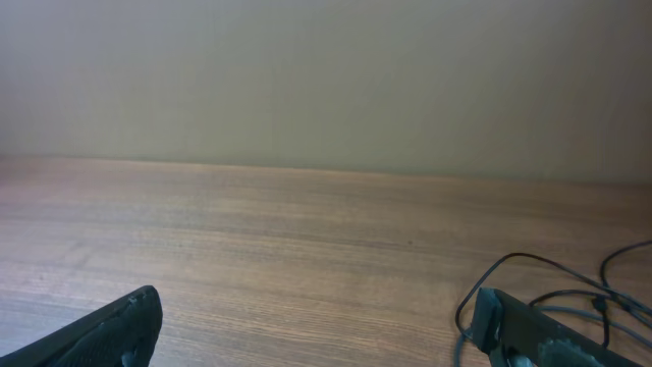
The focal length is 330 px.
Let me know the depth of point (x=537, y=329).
The camera is 7.1 cm from point (x=537, y=329).

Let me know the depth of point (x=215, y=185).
The camera is 59.7 cm from point (x=215, y=185).

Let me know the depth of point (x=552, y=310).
The camera is 32.2 cm from point (x=552, y=310).

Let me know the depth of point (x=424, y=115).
The camera is 58.1 cm from point (x=424, y=115).

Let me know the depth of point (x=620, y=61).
The camera is 49.7 cm from point (x=620, y=61).

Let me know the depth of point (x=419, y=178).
The camera is 59.8 cm from point (x=419, y=178).

